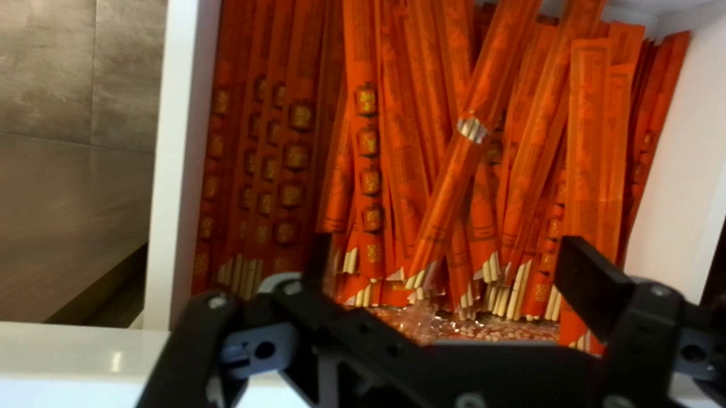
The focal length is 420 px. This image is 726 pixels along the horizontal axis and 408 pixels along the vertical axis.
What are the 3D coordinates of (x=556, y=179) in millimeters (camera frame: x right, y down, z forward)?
(143, -20, 312)

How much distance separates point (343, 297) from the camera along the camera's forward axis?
31.5cm

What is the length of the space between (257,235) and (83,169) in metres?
0.42

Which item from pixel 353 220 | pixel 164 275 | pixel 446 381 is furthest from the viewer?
pixel 353 220

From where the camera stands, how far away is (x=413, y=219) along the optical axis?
0.949ft

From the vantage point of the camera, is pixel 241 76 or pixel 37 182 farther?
pixel 37 182

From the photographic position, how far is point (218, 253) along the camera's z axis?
28.5cm

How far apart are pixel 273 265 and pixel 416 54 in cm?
17.4

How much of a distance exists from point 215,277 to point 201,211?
0.169 feet

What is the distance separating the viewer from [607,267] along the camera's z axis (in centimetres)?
13.1

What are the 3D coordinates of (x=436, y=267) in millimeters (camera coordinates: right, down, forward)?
(49, 43, 287)

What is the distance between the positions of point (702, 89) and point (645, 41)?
53 mm

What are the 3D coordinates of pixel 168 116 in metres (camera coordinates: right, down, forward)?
(-0.096, -0.044, 0.203)

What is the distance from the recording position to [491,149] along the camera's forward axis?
0.30 meters

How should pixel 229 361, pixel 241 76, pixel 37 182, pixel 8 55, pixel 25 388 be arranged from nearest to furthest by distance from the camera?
1. pixel 229 361
2. pixel 25 388
3. pixel 241 76
4. pixel 37 182
5. pixel 8 55

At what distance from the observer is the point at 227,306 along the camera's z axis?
0.342 feet

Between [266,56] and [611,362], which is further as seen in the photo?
[266,56]

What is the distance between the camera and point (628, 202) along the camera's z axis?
1.067 ft

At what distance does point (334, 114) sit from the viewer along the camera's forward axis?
0.28 meters

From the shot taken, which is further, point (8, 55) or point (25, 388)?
point (8, 55)

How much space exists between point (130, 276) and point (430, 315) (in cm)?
21.2

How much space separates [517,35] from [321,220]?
0.18 meters

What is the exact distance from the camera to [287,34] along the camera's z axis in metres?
0.27
